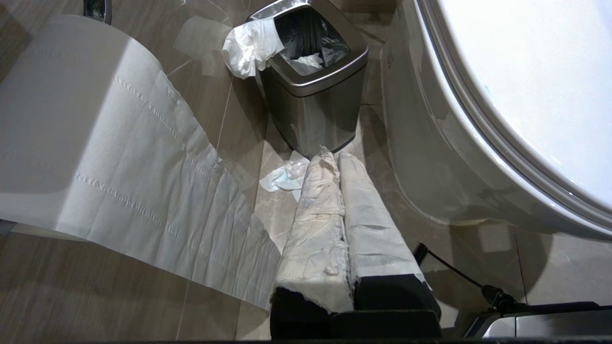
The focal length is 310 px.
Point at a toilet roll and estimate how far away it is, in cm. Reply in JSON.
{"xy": [115, 179], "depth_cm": 15.0}
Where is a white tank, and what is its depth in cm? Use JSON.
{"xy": [496, 66], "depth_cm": 32.6}
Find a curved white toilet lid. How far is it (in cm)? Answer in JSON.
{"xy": [532, 46], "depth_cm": 33.4}
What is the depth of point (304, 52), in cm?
70.4
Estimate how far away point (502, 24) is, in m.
0.346
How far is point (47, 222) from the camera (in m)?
0.126
